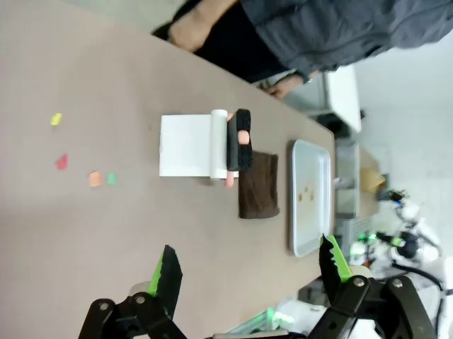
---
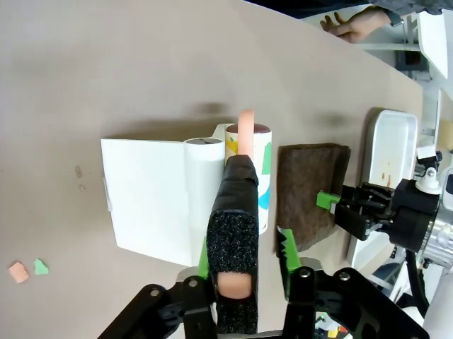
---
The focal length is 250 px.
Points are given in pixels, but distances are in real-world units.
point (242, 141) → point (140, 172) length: 82 mm
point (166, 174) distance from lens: 181 mm
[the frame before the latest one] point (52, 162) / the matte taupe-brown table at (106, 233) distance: 128 mm
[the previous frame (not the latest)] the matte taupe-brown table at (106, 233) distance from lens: 337 mm
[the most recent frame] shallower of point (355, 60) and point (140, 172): point (140, 172)
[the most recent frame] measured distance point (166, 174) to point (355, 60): 373 mm
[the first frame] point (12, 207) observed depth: 234 mm
